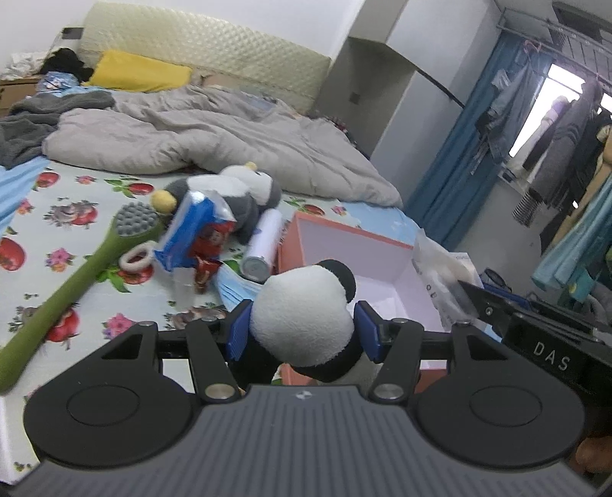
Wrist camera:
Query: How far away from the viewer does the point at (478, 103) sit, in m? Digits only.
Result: 1.97
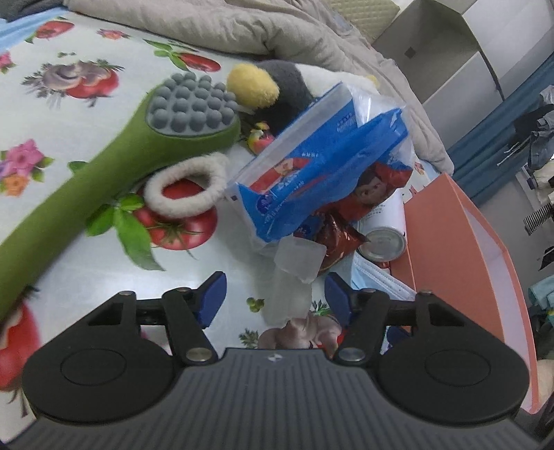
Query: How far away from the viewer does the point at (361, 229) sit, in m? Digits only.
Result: 0.28
